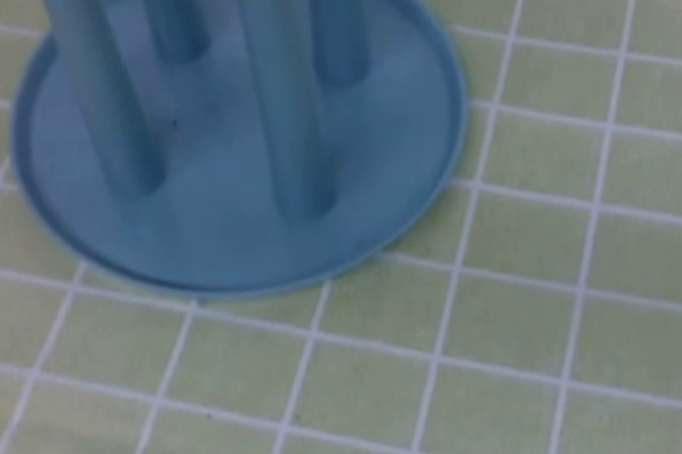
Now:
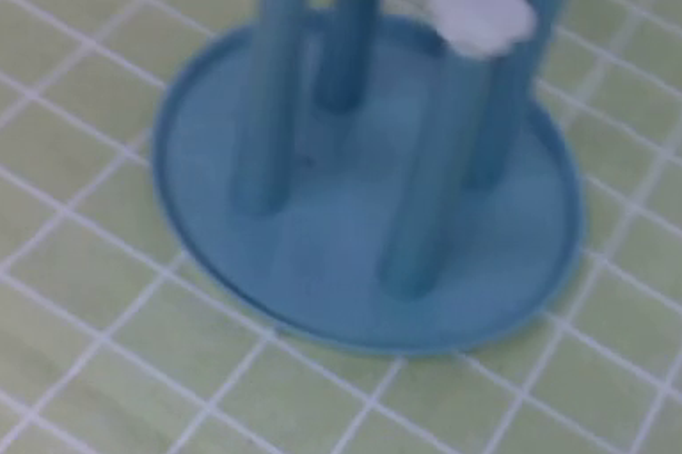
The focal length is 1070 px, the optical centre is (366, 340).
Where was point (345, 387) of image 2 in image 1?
[282, 329]
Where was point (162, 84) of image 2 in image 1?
[8, 103]
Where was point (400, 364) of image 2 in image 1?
[329, 287]
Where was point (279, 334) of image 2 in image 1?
[202, 303]
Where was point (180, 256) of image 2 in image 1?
[80, 266]
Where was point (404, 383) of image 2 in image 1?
[338, 304]
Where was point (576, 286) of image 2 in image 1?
[476, 141]
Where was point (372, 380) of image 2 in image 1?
[306, 313]
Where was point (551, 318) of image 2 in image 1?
[461, 183]
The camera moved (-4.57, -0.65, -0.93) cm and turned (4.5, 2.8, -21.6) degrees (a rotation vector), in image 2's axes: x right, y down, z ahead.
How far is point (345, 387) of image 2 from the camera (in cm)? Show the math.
In image 1: (282, 329)
Lens distortion: small
With the camera's turn undone = (282, 329) rotated by (-4.5, -2.8, 21.6) degrees = (225, 371)
Disparity in x = 225 − 345 = -120 px
Pixels from centre = 225 − 366 = -141 px
Depth = (focal length × move right − pixels from centre × move ahead) ÷ disparity = (1070 × (-4.57) − (-141) × (-0.93)) ÷ (-120) = (-4889.9 − 131.13) ÷ (-120) = -5021.03 ÷ (-120) = 41.8 cm
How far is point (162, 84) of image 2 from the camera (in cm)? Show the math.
In image 1: (8, 103)
Lens distortion: small
With the camera's turn undone = (8, 103) rotated by (-4.5, -2.8, 21.6) degrees = (55, 61)
Disparity in x = 55 − 162 = -107 px
Pixels from centre = 55 − 366 = -311 px
Depth = (focal length × move right − pixels from centre × move ahead) ÷ disparity = (1070 × (-4.57) − (-311) × (-0.93)) ÷ (-107) = (-4889.9 − 289.23) ÷ (-107) = -5179.13 ÷ (-107) = 48.4 cm
